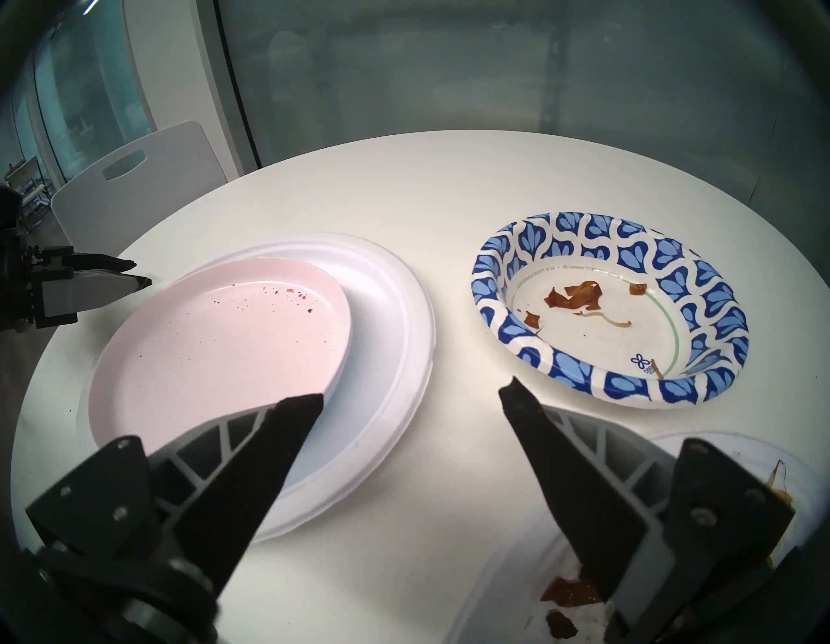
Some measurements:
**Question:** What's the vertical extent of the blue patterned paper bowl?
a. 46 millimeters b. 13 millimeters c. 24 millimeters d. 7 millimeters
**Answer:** a

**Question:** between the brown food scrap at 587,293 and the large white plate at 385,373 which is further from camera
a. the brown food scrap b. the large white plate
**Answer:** a

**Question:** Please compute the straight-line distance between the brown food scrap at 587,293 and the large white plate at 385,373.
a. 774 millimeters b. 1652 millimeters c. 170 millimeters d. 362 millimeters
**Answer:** c

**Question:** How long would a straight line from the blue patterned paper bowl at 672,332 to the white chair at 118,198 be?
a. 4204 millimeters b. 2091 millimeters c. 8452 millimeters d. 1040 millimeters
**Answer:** d

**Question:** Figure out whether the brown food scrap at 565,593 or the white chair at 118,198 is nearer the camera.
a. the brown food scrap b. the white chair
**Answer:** a

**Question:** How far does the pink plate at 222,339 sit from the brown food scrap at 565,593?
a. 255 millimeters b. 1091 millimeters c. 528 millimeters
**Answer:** a

